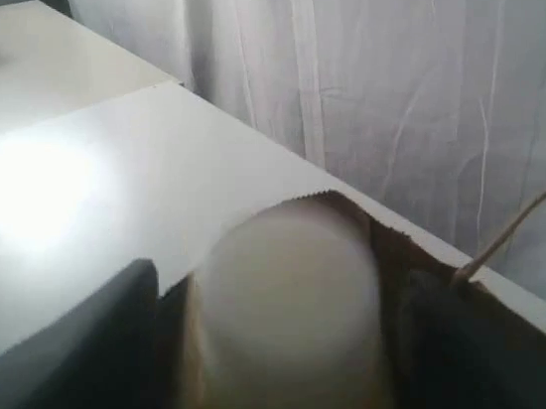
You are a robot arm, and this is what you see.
how far away is the surface at (x=440, y=61) from the surface at (x=245, y=121)
Answer: Roughly 61.4 centimetres.
Need the camera-distance difference: the surface at (x=53, y=148) minus the surface at (x=440, y=61).
Answer: Roughly 27.6 centimetres.
How far back from the lens is the surface at (x=528, y=272)?
Answer: Roughly 66.4 centimetres.
Which one is less deep in the scene, the surface at (x=173, y=243) or the surface at (x=245, y=121)?
Answer: The surface at (x=173, y=243).
The surface at (x=13, y=36) — depth?
Answer: Roughly 164.6 centimetres.
What's the distance from my viewpoint to the surface at (x=534, y=189)?
Answer: Roughly 60.1 centimetres.
How far does the surface at (x=13, y=36) sit from the surface at (x=534, y=189)?
Answer: Roughly 168.0 centimetres.
